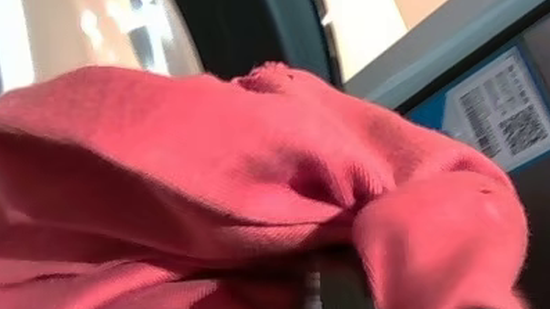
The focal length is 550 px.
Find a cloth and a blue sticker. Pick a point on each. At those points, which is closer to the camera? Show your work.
Cloth: pixel (222, 179), depth ~ 10.6 cm
Blue sticker: pixel (495, 110), depth ~ 26.3 cm
Compare the depths: 10.6 < 26.3
Closer to the camera: cloth
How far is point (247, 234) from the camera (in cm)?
10.6
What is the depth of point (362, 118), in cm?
12.0
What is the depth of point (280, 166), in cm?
10.7
